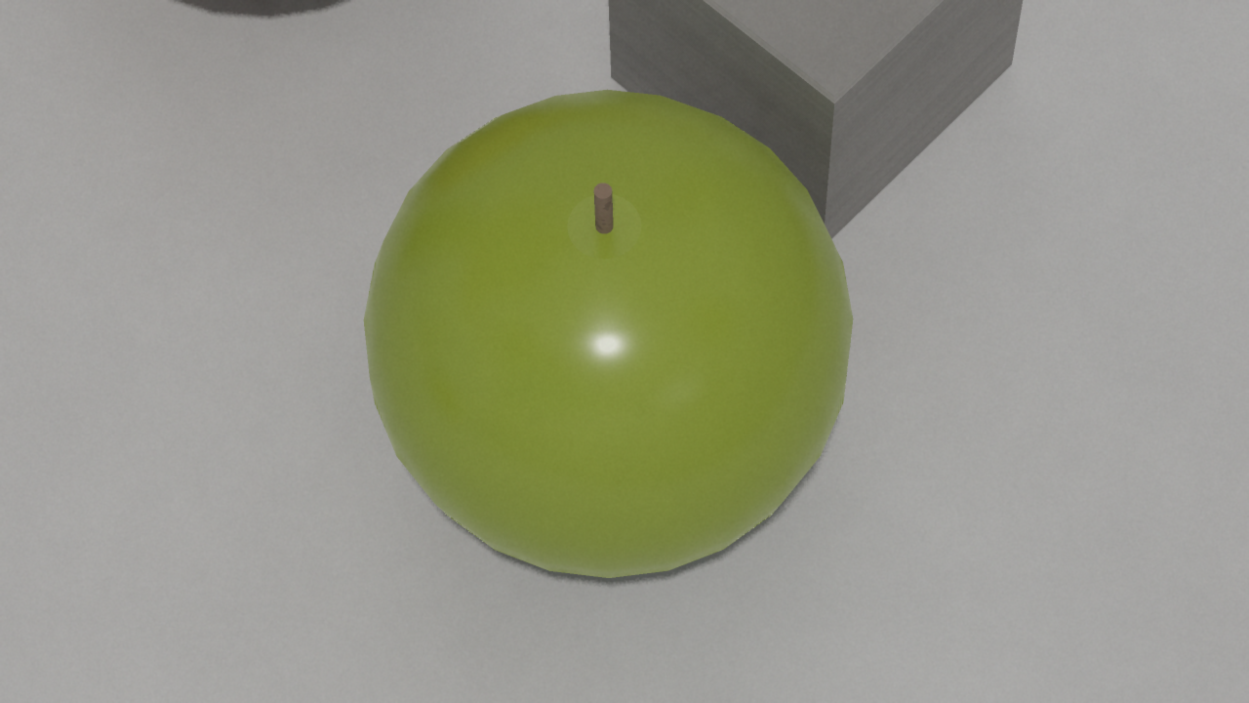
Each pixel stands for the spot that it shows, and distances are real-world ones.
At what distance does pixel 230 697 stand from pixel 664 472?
84mm

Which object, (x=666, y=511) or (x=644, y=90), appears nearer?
(x=666, y=511)

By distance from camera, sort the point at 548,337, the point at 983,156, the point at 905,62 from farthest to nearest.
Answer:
1. the point at 983,156
2. the point at 905,62
3. the point at 548,337

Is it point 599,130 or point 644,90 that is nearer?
point 599,130

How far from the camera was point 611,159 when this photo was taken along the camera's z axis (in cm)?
47.4

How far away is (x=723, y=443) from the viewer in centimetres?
47.0

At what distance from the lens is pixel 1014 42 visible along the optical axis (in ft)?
1.801

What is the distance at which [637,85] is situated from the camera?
55.0 centimetres

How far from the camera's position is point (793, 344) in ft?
1.554

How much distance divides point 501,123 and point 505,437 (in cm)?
4.9

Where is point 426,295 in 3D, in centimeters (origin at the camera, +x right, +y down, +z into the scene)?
(-2.8, -0.8, 47.4)

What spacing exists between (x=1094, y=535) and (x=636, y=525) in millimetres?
83

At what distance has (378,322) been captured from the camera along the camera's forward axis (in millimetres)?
484

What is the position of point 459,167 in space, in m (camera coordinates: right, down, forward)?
(-0.024, -0.027, 0.483)

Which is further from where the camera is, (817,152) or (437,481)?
(817,152)

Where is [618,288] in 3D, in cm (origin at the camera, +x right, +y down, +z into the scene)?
(-0.1, -0.9, 46.5)

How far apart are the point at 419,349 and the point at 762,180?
55mm

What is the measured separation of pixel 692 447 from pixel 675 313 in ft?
0.063

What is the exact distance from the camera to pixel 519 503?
475mm

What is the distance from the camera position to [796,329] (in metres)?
0.474

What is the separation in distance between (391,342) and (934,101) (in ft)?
0.353

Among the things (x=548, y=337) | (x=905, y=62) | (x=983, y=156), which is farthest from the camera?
(x=983, y=156)

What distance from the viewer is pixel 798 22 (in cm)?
50.5
